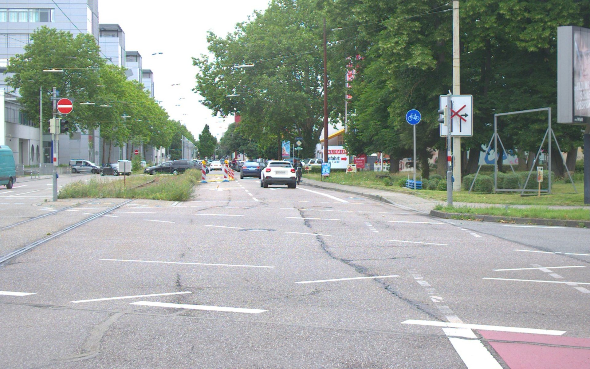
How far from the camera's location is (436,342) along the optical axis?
887 cm

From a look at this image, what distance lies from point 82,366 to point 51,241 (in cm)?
1251

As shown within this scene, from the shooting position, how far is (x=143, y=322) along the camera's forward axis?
9.85 m

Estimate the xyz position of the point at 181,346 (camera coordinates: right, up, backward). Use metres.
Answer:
(-0.92, -1.36, -8.70)

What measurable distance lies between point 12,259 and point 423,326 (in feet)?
28.5

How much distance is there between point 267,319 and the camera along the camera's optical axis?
10.2 m

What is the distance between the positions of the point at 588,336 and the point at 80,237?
44.9 feet

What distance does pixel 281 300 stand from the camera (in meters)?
11.6

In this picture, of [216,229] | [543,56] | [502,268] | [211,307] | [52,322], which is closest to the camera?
[52,322]

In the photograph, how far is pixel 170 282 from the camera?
13273 mm

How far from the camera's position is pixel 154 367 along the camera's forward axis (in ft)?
25.7

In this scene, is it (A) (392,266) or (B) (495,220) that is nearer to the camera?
(A) (392,266)

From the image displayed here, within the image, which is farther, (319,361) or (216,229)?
(216,229)

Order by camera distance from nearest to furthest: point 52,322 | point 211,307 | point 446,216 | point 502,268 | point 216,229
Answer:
1. point 52,322
2. point 211,307
3. point 502,268
4. point 216,229
5. point 446,216

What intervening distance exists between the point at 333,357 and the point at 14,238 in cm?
1372

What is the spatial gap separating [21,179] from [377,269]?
56.1m

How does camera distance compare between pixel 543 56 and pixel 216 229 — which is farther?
pixel 543 56

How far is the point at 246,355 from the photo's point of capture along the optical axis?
8.32 metres

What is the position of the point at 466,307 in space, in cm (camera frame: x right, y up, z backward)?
(181, -131, -1098)

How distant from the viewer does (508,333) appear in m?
9.29

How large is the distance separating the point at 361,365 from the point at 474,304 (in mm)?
3616

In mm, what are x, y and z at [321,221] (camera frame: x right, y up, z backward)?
(728, -1037, -26765)

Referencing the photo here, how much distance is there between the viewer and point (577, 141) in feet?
189
